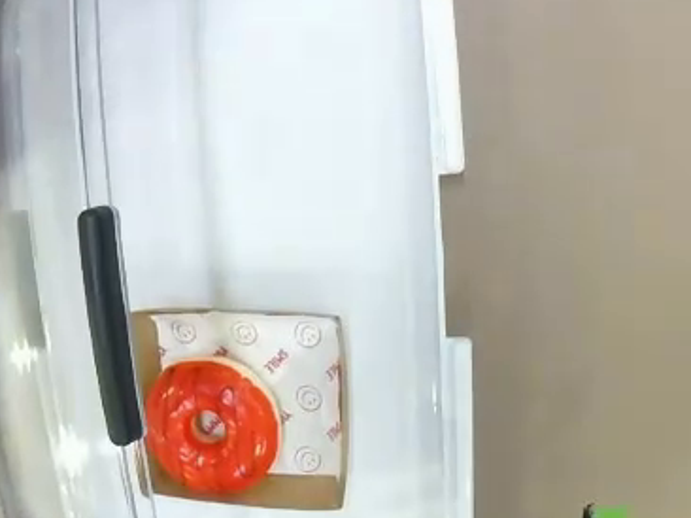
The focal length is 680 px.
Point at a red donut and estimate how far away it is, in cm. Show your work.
Pixel: (212, 416)
Edge pixels: (213, 358), (213, 494)
Size in the image = 494 - 358 = 136 px
True size ≈ 9.2 cm
Distance from the camera = focal length · true size / size in the image = 680 · 9.2 / 136 = 46.0 cm
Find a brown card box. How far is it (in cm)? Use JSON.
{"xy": [297, 492], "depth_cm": 44.9}
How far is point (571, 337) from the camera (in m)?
0.417
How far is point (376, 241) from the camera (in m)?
0.418
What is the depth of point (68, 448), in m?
0.482
